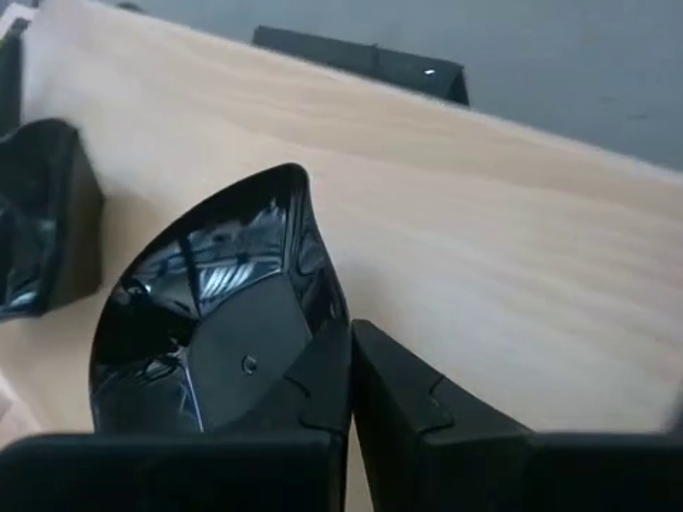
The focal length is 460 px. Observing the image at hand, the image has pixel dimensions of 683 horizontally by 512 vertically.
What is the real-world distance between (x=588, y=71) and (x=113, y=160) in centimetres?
128.6

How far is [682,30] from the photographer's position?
1.16 meters

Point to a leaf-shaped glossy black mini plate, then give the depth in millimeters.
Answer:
(211, 320), 131 millimeters

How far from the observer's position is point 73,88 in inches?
10.11

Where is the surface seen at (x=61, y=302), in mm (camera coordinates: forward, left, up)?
(174, 110, -18)

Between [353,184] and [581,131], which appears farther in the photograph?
[581,131]

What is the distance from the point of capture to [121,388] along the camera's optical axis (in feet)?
0.44

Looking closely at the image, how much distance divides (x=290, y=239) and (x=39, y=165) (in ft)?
0.43

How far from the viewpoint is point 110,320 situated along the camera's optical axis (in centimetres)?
14.0

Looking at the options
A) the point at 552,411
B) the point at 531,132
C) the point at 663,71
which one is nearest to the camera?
the point at 552,411

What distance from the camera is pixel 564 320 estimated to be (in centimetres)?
13.4

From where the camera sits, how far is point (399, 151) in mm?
169

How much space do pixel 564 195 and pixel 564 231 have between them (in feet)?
0.04

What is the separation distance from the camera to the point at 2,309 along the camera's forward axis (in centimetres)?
16.5

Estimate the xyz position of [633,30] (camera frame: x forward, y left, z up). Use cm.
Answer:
(119.8, -71.4, 55.4)

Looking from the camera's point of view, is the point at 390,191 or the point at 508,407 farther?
the point at 390,191

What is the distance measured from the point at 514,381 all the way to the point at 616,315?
0.106ft

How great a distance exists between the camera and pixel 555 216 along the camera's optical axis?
143mm
